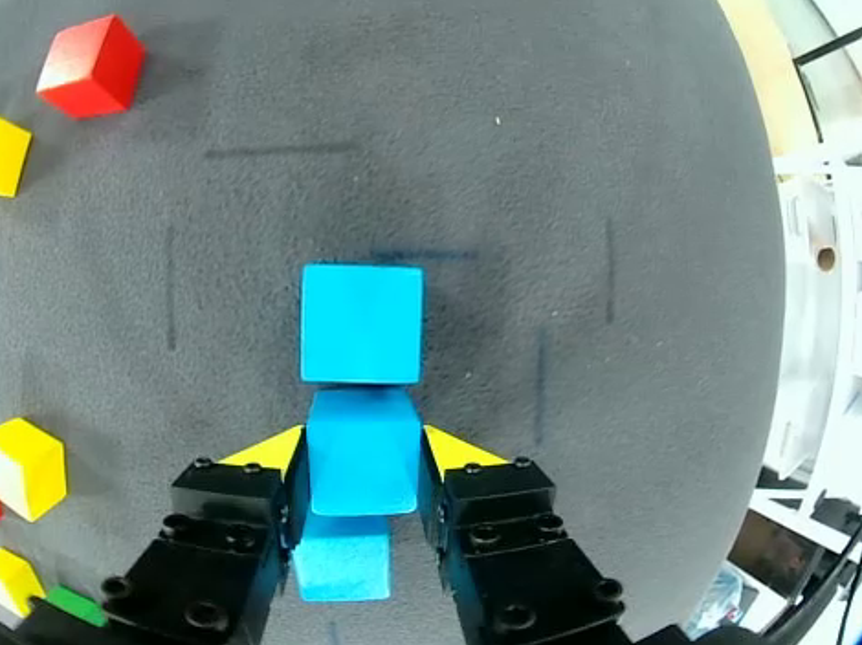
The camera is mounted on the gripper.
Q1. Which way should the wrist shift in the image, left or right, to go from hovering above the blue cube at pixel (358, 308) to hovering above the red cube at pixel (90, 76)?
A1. Left.

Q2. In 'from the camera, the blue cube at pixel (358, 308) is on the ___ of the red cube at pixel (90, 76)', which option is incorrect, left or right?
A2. Left.

